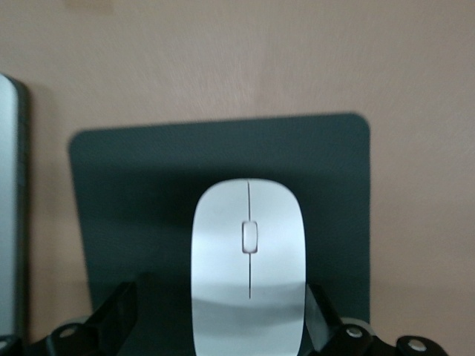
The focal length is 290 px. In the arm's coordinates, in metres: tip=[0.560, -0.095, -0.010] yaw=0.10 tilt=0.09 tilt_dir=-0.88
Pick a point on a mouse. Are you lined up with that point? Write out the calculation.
Mouse: at (249, 262)
Spot straight below the gripper: (221, 289)
Offset right in the picture ≈ 0.015 m
Offset up in the picture ≈ 0.023 m
Picture right, in the arm's axes = (cos(yaw), sin(yaw)) = (cos(0.10), sin(0.10)) = (0.995, 0.100)
Picture up, in the arm's axes = (-sin(yaw), cos(yaw)) = (-0.100, 0.995)
Move = offset right * picture right + offset up * picture up = 0.015 * (0.995, 0.100) + 0.023 * (-0.100, 0.995) = (0.013, 0.024) m
Target = tip + move = (0.560, -0.095) + (0.013, 0.024) = (0.573, -0.071) m
Distance to move = sqrt(0.013^2 + 0.024^2) = 0.027 m
Lined up (within 0.02 m)? 0.027 >= 0.02, so no
